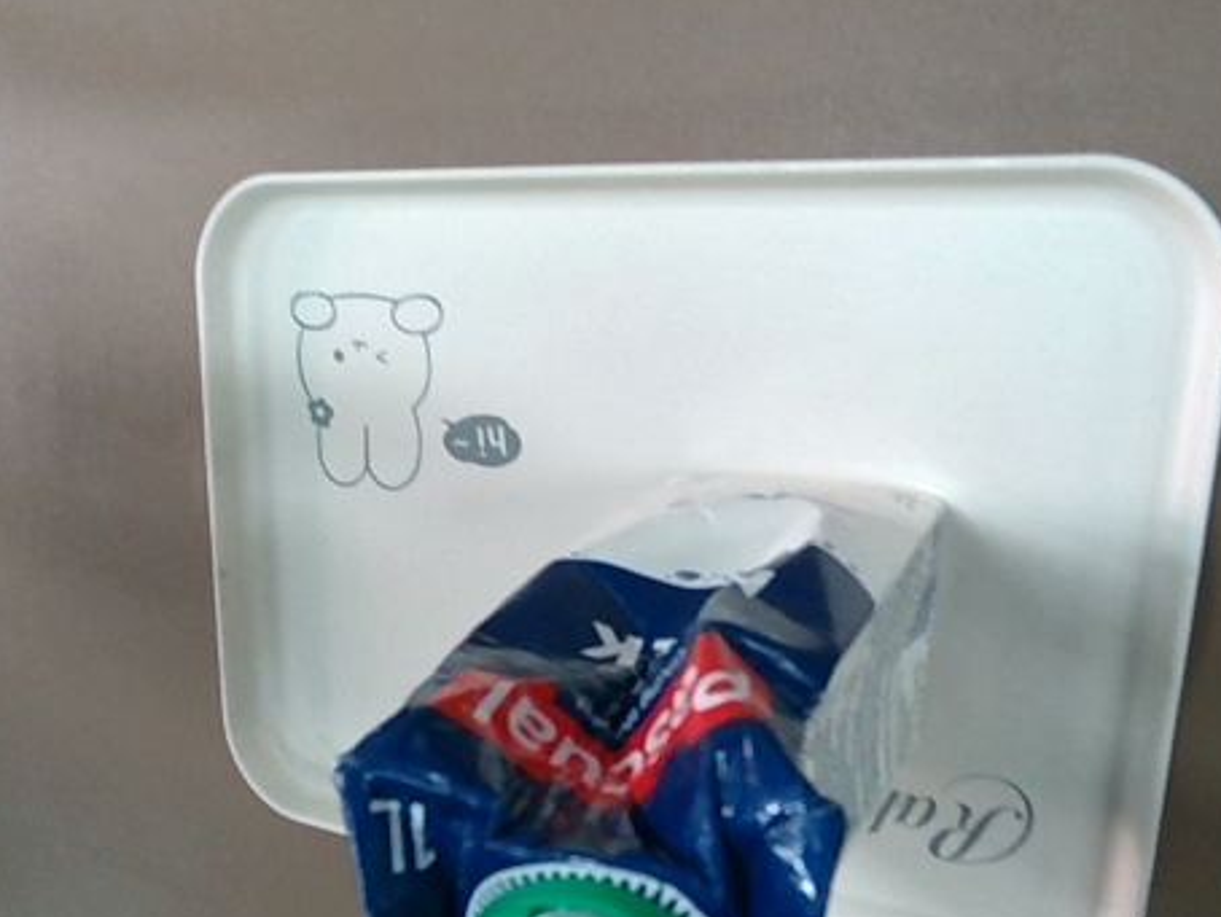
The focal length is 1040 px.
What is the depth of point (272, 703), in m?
0.38
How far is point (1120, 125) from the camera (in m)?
0.24
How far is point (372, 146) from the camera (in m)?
0.32
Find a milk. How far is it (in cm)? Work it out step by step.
Location: (630, 843)
Endpoints: (350, 839), (845, 839)
Apparent size = 845 - 350 = 495 px
Actual size ≈ 4.8 cm
Depth = focal length × actual size / apparent size = 1040 × 4.8 / 495 = 10.1 cm
